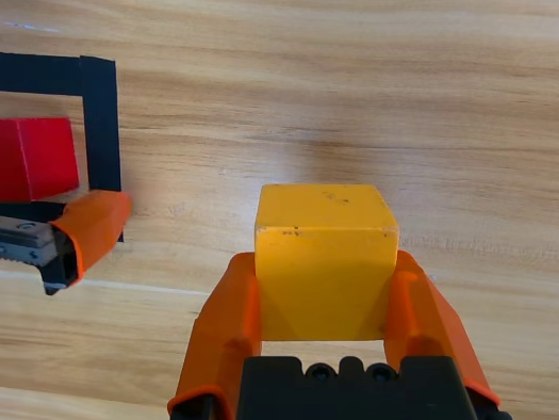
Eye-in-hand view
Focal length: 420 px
Suppose the camera faces due south. Is the red cube at pixel (18, 159) on the west or east side of the yellow cube at pixel (326, 249)?

east

If the robot finishes with the yellow cube at pixel (326, 249) and moves on to the red cube at pixel (18, 159), is its sideways motion in the image to the left or right?

left

Is it correct to say that the red cube at pixel (18, 159) sits nearer to the camera than the yellow cube at pixel (326, 249)?

no

